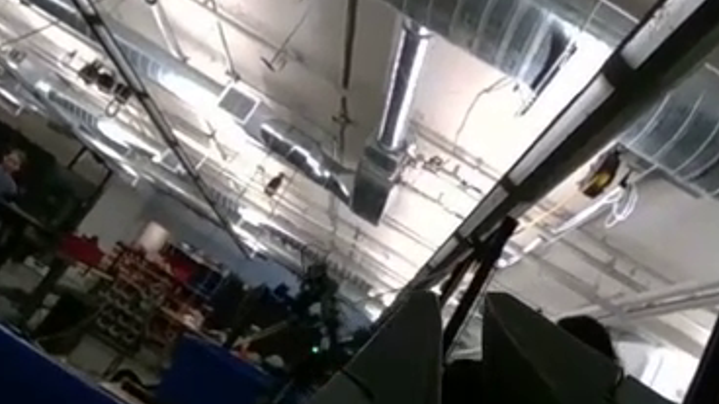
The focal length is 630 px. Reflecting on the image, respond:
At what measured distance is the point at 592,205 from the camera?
394.8 cm

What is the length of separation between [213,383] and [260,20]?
3.117 m

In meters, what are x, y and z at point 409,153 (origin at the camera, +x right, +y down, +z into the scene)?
(0.397, -0.378, 4.940)

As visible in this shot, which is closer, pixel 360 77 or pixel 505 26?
pixel 505 26

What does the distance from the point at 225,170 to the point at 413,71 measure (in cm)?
299.9

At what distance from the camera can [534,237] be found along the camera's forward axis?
4.866m

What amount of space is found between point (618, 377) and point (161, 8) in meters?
5.535

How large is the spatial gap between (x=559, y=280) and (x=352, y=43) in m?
2.722

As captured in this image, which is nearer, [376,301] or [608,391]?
[608,391]

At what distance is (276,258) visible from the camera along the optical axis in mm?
6107

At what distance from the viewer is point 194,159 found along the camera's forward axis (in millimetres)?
6238

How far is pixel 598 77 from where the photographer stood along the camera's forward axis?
2.070 meters

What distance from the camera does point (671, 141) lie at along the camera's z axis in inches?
102.25

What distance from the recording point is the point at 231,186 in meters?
6.237

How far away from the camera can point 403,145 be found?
4.799 meters

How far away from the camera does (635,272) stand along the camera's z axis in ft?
15.029

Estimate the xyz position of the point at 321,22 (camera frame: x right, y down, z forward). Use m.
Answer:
(-0.238, -1.163, 4.166)

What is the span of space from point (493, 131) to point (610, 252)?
1.437 m

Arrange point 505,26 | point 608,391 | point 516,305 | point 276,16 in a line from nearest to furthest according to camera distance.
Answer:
point 608,391 → point 516,305 → point 505,26 → point 276,16

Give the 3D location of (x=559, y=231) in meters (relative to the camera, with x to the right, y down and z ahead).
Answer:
(1.438, 0.211, 4.432)

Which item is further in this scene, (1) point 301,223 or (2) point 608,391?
(1) point 301,223

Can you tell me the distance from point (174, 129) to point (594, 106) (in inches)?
191.46

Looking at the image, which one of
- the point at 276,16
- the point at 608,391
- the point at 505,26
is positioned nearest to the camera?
the point at 608,391
